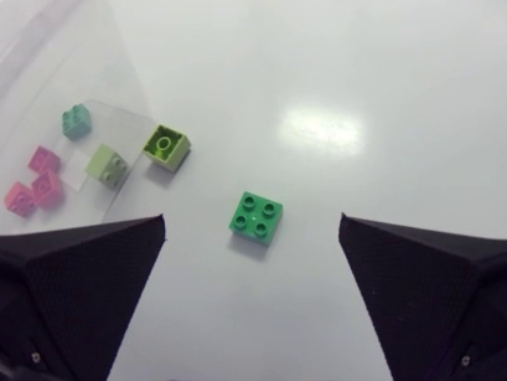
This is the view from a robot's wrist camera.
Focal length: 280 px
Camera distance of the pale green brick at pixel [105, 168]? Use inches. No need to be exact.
Depth: 9 inches.
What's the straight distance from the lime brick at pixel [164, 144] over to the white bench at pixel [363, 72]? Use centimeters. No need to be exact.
Best guess: 22 centimeters.
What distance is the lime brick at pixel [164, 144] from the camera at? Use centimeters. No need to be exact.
Its depth is about 25 centimeters.
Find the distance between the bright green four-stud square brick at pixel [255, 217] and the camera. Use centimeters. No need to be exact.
Approximately 20 centimeters.
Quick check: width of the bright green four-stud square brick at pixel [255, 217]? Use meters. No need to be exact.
I'd put it at 0.03 meters.
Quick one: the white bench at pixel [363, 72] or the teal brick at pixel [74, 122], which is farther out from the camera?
It would be the white bench.
